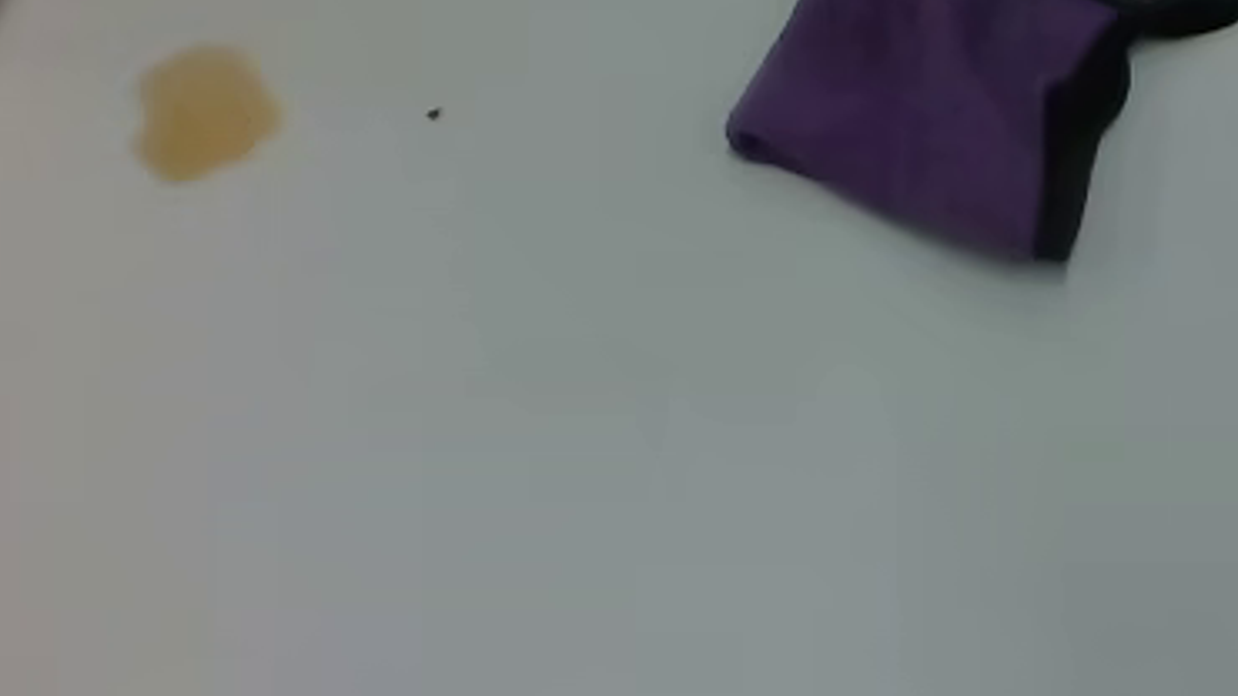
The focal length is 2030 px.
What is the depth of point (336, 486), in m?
0.535
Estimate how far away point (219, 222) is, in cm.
57.6
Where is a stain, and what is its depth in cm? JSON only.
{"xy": [205, 98], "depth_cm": 59.8}
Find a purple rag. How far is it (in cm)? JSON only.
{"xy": [941, 81], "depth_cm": 59.4}
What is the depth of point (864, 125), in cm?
58.7
